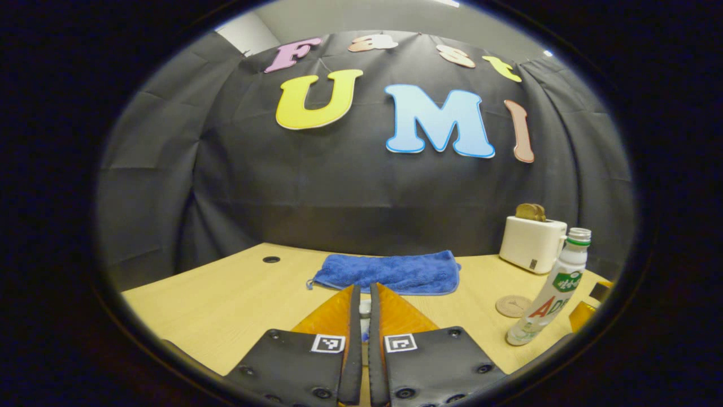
The spot at x=491, y=94 sits deeper in the scene than the spot at x=277, y=290, by 5.4 in.
Judging by eye, the spot at x=403, y=235 is 24.1 in from the camera.
The spot at x=417, y=308 appears at a camera distance of 12.1 in.
The z-distance from the camera to the spot at x=268, y=95 is 22.9 in.
When the spot at x=268, y=145 and the spot at x=318, y=278 are compared by camera distance, the farther is the spot at x=268, y=145.
The estimated distance from the spot at x=268, y=95 to the spot at x=491, y=94 is 38.9 in.
